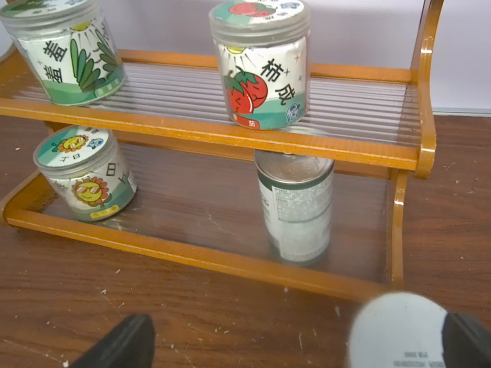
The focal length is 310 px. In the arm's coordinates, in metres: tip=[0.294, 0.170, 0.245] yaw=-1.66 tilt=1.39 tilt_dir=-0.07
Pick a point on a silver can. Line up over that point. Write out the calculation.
Silver can: at (295, 208)
Where the gripper would land: below the picture
Error right in the picture ≈ 0.000 m
Error up in the picture ≈ 0.157 m
Picture right, in the arm's axes = (cos(yaw), sin(yaw)) = (cos(-1.66), sin(-1.66)) = (-0.089, -0.996)
Picture up, in the arm's axes = (-sin(yaw), cos(yaw)) = (0.996, -0.089)
Move = error right · picture right + error up · picture up = 0.000 · (-0.089, -0.996) + 0.157 · (0.996, -0.089) = (0.156, -0.014) m
New position = tip + move = (0.294, 0.170) + (0.156, -0.014) = (0.450, 0.156) m
Distance to move = √(0.156² + (-0.014)²) = 0.157 m
Lined up before the move (within 0.02 m)? 0.157 ≥ 0.02, so no
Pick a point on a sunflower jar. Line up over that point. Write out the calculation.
Sunflower jar: at (85, 174)
Where the gripper would land: below the picture
Error right in the picture ≈ -0.242 m
Error up in the picture ≈ 0.225 m
Picture right, in the arm's axes = (cos(yaw), sin(yaw)) = (cos(-1.66), sin(-1.66)) = (-0.089, -0.996)
Picture up, in the arm's axes = (-sin(yaw), cos(yaw)) = (0.996, -0.089)
Move = error right · picture right + error up · picture up = -0.242 · (-0.089, -0.996) + 0.225 · (0.996, -0.089) = (0.246, 0.221) m
New position = tip + move = (0.294, 0.170) + (0.246, 0.221) = (0.540, 0.391) m
Distance to move = √(0.246² + 0.221²) = 0.331 m
Lined up before the move (within 0.02 m)? 0.331 ≥ 0.02, so no
